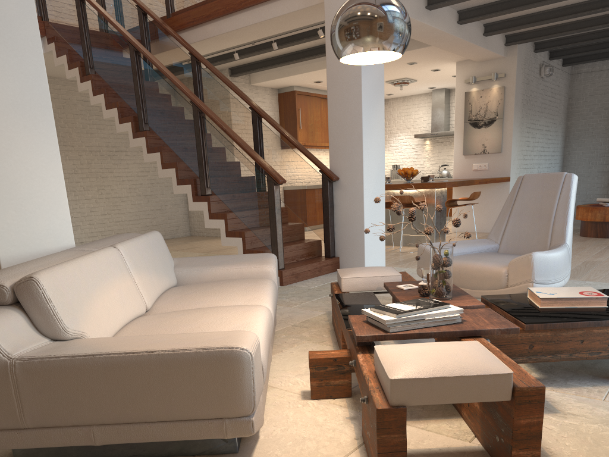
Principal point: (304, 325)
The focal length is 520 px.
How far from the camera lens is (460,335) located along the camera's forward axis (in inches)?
87.2

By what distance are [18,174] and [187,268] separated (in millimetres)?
1140

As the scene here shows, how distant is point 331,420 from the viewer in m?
2.31

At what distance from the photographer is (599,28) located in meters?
7.34

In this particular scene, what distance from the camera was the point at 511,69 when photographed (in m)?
8.18

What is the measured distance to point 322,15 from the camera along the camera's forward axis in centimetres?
603

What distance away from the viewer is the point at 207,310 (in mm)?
2589

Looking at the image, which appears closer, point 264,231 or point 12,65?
point 12,65

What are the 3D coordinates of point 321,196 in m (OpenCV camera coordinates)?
(0.19, -1.46, 5.88)

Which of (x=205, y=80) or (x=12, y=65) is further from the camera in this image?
(x=205, y=80)

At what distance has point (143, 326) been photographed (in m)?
2.41

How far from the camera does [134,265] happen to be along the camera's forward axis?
9.34ft

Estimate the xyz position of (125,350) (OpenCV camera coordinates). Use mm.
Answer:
(-593, 83, 1720)

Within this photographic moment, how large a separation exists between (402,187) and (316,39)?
2379mm

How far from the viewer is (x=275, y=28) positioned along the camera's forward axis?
6434 mm

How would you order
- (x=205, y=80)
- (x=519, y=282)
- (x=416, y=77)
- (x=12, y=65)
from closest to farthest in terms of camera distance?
(x=12, y=65) → (x=519, y=282) → (x=205, y=80) → (x=416, y=77)

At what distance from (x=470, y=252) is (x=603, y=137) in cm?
857

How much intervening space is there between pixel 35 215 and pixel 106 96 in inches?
164

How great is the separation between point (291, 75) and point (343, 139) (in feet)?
14.3

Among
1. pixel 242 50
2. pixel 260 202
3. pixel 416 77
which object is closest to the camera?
pixel 260 202

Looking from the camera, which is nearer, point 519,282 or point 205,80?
point 519,282

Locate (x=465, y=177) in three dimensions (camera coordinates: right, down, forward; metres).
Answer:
(2.81, -2.58, 9.04)

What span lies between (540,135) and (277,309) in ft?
25.2
